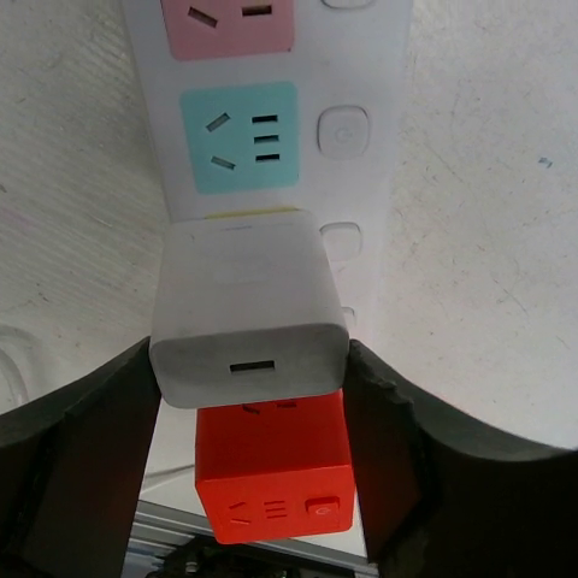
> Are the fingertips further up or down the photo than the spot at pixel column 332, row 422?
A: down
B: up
B
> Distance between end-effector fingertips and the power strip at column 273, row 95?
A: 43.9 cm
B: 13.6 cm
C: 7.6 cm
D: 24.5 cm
C
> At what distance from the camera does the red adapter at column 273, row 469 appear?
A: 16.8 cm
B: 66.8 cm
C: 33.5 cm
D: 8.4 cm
A
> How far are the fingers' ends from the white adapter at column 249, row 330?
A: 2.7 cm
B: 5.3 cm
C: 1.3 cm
A
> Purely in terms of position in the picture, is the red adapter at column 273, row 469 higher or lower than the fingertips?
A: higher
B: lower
B
